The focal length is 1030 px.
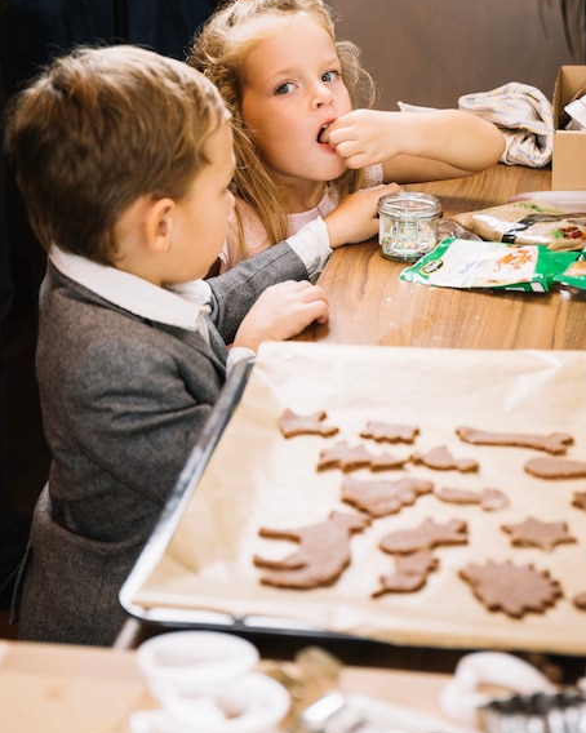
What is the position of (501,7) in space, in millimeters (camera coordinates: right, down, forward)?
(644, -1110, 3183)

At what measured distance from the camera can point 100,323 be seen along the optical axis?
3.72 feet

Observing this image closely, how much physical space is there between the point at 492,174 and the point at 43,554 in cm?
125

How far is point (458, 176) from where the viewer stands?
6.66 feet

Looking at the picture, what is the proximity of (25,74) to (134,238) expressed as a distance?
2048 mm

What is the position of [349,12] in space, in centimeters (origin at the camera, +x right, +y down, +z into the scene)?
(18, -112, 326)

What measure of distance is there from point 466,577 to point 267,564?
156 millimetres

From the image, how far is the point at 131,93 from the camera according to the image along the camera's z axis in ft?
3.81

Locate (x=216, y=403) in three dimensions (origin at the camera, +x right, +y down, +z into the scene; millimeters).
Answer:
(-81, 39, 1089)

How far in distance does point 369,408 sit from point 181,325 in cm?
27

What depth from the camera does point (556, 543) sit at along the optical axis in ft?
2.76

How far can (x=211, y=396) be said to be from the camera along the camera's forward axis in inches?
46.7

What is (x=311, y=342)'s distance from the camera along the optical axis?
1290 millimetres

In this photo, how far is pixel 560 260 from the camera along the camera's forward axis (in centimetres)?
151

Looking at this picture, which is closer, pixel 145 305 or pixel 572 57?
pixel 145 305

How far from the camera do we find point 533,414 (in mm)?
1066

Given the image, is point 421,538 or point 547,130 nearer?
point 421,538

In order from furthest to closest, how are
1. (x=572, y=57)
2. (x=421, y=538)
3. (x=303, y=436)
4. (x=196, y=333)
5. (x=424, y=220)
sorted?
1. (x=572, y=57)
2. (x=424, y=220)
3. (x=196, y=333)
4. (x=303, y=436)
5. (x=421, y=538)

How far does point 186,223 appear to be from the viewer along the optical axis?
123 centimetres

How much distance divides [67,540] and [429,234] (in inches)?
29.6

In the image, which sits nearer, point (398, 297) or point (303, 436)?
point (303, 436)

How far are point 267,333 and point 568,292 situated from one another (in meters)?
0.44

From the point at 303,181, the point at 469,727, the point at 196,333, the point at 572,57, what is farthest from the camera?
the point at 572,57
